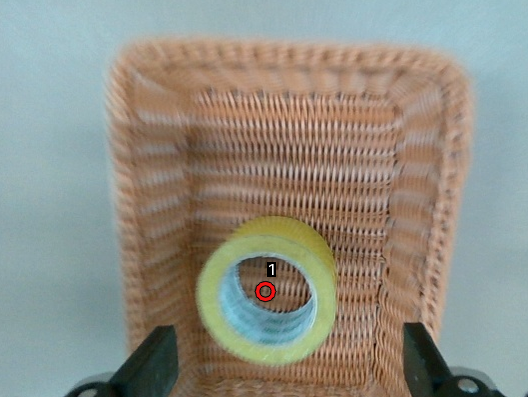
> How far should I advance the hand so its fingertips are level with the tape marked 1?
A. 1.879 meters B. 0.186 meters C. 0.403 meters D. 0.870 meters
B
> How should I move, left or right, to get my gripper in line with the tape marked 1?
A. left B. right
A
